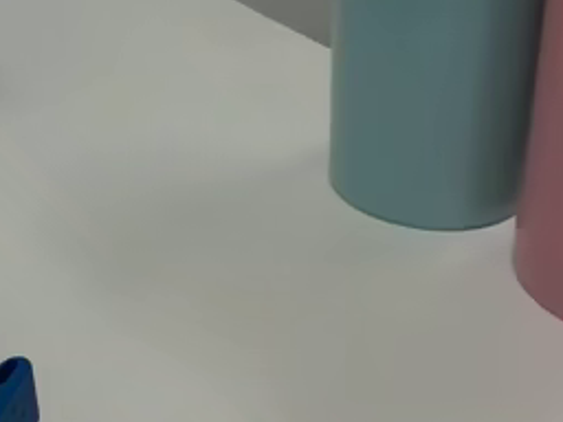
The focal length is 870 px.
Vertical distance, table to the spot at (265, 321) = 0 centimeters
